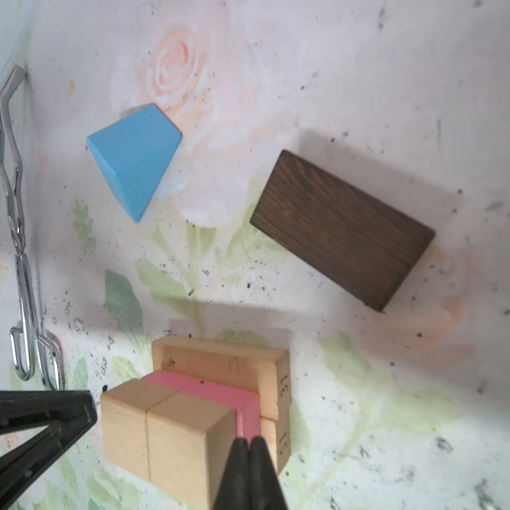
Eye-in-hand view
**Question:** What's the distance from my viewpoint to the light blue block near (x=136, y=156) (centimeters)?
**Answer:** Estimated at 14.6 centimeters.

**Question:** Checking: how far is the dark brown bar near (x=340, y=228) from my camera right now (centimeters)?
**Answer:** Estimated at 10.6 centimeters.

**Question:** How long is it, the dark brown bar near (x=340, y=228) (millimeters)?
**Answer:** I'd put the dark brown bar near (x=340, y=228) at 59 millimeters.

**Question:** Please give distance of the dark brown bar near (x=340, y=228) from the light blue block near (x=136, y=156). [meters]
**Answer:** approx 0.103 meters

